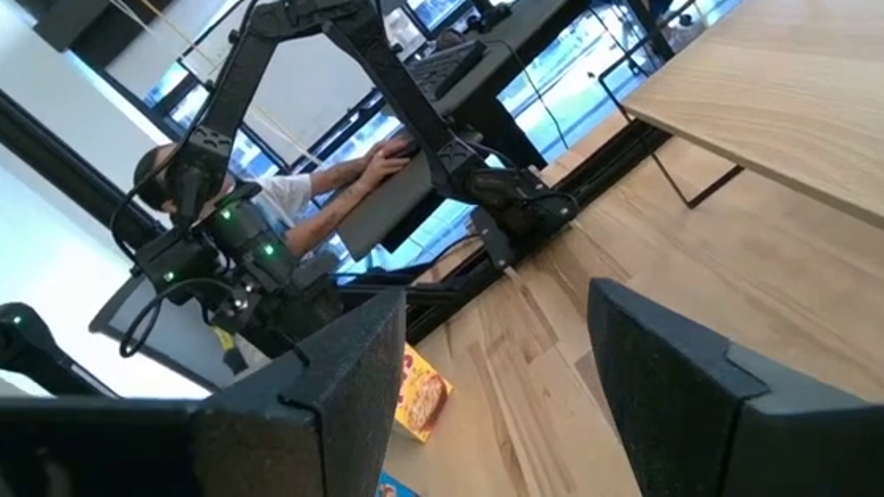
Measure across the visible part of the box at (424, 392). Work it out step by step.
Real size ≈ 8.1 cm
Edge pixels: (417, 440), (429, 365)
Size in pixels = √((429 - 417)² + (440 - 365)²) = 76 px
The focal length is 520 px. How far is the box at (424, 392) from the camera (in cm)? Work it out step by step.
Depth = focal length · real size / size in pixels = 520 · 8.1 / 76 = 55.4 cm
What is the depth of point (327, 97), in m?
3.154
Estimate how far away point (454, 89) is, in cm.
108.1
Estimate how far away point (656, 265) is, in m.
0.529
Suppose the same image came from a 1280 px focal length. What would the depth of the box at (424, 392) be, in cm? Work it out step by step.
Depth = focal length · real size / size in pixels = 1280 · 8.1 / 76 = 136.4 cm
